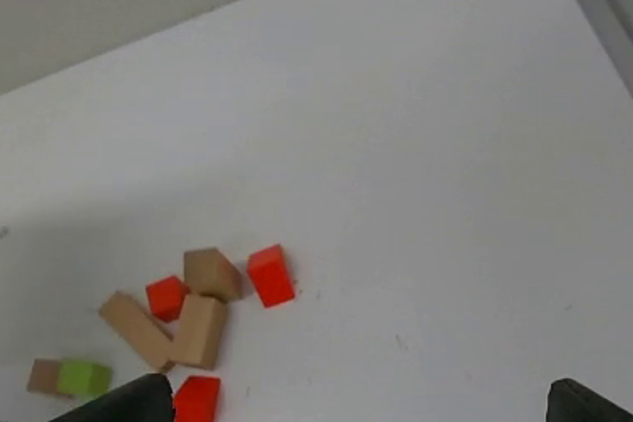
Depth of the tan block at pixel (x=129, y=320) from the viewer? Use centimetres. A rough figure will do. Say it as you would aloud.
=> fifty centimetres
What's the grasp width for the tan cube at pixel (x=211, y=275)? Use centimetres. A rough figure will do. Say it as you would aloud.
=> four centimetres
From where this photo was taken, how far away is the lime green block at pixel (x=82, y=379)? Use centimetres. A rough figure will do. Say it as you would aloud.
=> forty-eight centimetres
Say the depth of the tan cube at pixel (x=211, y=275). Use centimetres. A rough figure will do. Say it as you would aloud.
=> forty-seven centimetres
